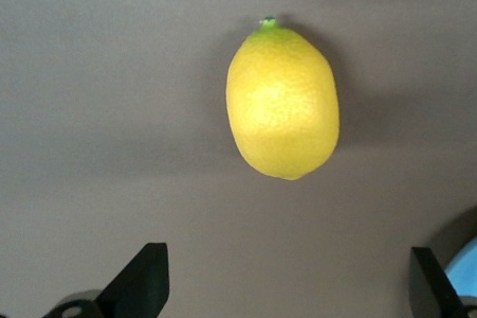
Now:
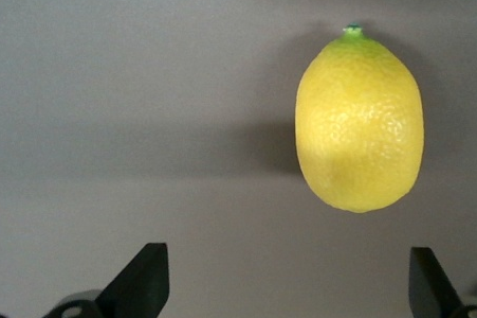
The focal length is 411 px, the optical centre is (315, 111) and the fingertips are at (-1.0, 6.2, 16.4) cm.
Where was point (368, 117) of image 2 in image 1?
[276, 92]
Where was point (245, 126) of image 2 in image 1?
[195, 114]
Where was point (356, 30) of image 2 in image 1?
[271, 21]
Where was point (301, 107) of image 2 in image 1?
[227, 90]
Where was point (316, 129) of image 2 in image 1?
[237, 107]
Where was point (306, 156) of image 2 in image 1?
[235, 131]
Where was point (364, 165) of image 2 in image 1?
[279, 134]
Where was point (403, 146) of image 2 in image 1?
[311, 115]
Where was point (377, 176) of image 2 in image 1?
[290, 142]
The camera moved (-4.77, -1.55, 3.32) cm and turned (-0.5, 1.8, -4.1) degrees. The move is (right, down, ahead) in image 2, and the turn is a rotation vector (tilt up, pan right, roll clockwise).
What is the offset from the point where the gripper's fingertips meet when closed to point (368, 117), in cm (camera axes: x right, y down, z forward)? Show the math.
Match in image 1: (276, 92)
Lens distortion: small
With the camera's turn undone = (276, 92) rotated by (0.5, -1.8, 4.1) degrees = (265, 85)
Parallax in x = 265 − 368 = -103 px
Pixels from centre = 265 − 315 = -50 px
Depth = (focal length × move right − pixels from centre × move ahead) / parallax = (411 × (-4.77) − (-50) × 3.32) / (-103) = (-1960.47 − (-166)) / (-103) = -1794.47 / (-103) = 17.4 cm
Right of the camera = (x − centre x) × depth / focal length = (368 − 315) × 17.4 / 411 = 2.2 cm
Down from the camera = (y − centre y) × depth / focal length = (117 − 111) × 17.4 / 411 = 0.3 cm
Offset = (right, down, depth) − fingertips = (2.2, 0.3, 17.4) − (-1.0, 6.2, 16.4) = (3.2, -5.9, 1.0) cm
Between the fingers? no
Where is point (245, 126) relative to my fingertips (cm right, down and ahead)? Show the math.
Match in image 1: (195, 114)
Lens distortion: small
With the camera's turn undone = (195, 114) rotated by (0.5, -1.8, 4.1) degrees = (181, 101)
Parallax in x = 181 − 245 = -64 px
Pixels from centre = 181 − 315 = -134 px
Depth = (focal length × move right − pixels from centre × move ahead) / parallax = (411 × (-4.77) − (-134) × 3.32) / (-64) = (-1960.47 − (-444.88)) / (-64) = -1515.59 / (-64) = 23.7 cm
Right of the camera = (x − centre x) × depth / focal length = (245 − 315) × 23.7 / 411 = -4.0 cm
Down from the camera = (y − centre y) × depth / focal length = (126 − 111) × 23.7 / 411 = 0.9 cm
Offset = (right, down, depth) − fingertips = (-4.0, 0.9, 23.7) − (-1.0, 6.2, 16.4) = (-3.0, -5.3, 7.3) cm
Between the fingers? no
